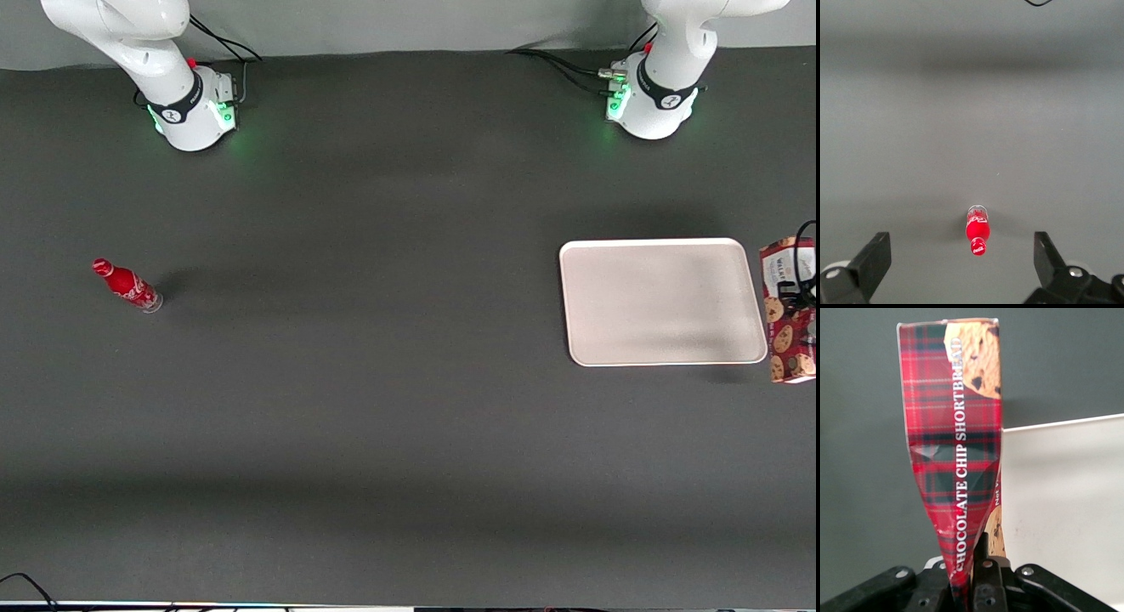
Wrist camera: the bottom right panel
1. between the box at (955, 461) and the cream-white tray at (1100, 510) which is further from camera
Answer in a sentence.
The cream-white tray sits farther back.
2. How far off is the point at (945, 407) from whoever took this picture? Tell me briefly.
91 mm or so.
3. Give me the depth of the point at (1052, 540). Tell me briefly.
Roughly 300 mm.
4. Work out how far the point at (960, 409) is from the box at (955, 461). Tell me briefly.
19 mm
